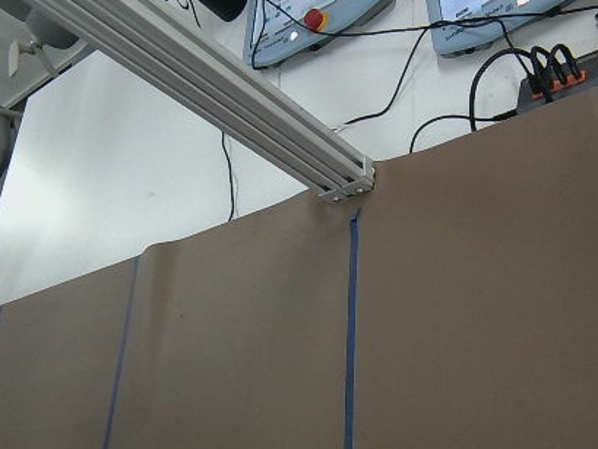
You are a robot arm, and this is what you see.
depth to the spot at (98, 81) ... 159 centimetres.
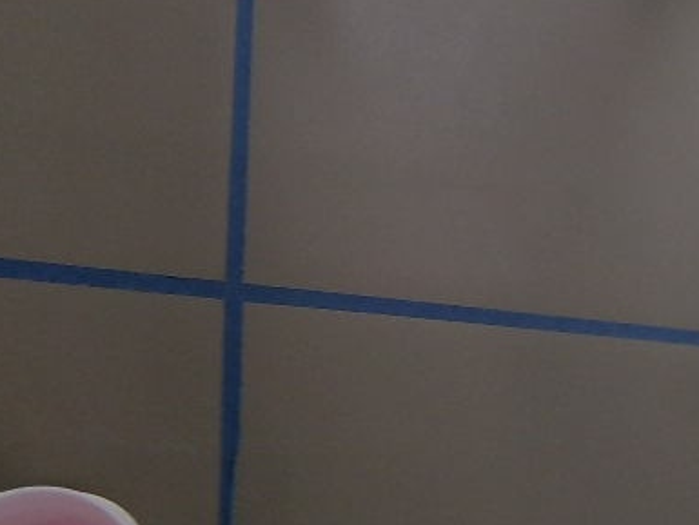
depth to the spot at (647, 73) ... 60 centimetres.
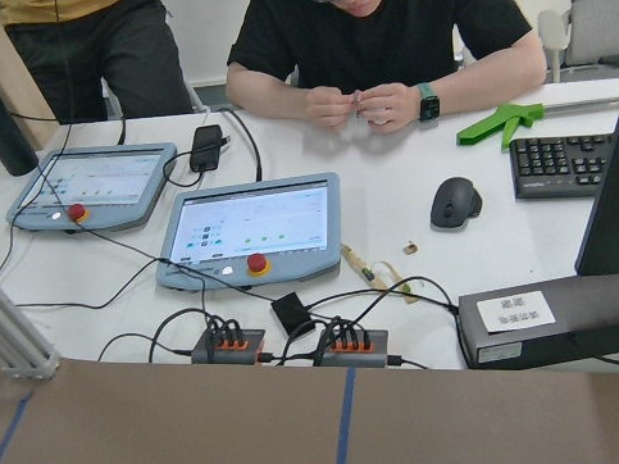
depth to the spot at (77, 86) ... 157 centimetres.
